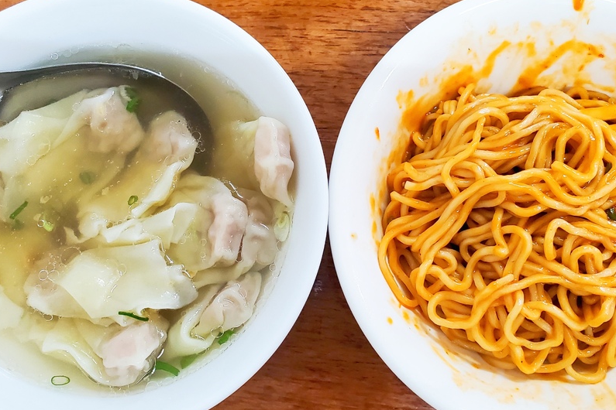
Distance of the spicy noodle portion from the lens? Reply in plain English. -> Estimated at 25.9 centimetres.
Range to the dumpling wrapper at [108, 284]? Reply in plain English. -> It's 24.5 centimetres away.
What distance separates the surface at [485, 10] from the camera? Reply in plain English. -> Maybe 24.3 centimetres.
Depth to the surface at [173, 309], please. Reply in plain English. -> Roughly 24.9 centimetres.
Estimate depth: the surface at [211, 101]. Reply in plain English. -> 25.8 centimetres from the camera.
